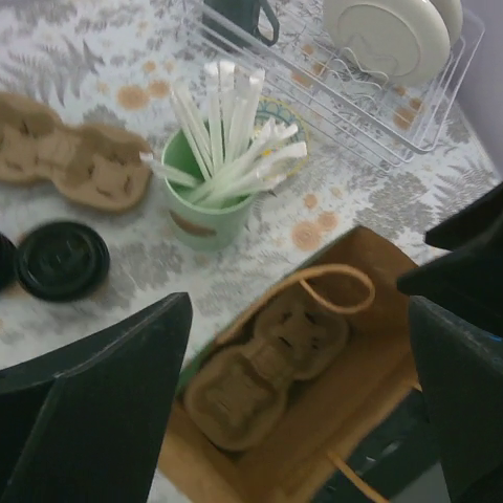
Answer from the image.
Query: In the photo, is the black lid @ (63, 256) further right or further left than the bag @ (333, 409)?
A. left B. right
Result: A.
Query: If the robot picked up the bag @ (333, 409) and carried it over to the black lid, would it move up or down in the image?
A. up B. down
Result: A.
